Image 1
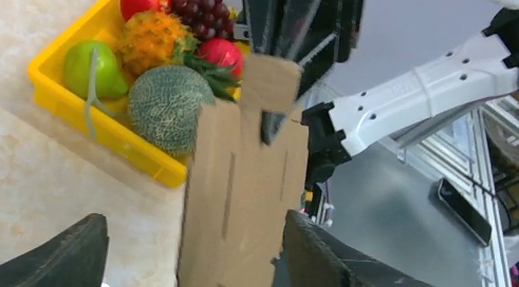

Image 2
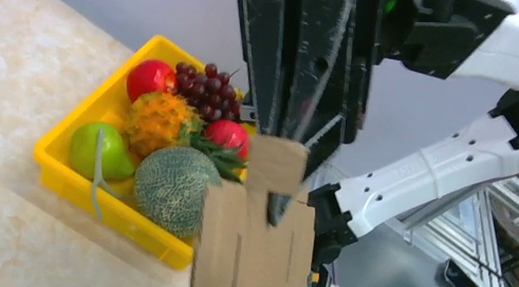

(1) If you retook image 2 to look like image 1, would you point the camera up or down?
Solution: down
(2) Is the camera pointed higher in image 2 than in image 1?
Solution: yes
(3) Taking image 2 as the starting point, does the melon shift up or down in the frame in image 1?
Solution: up
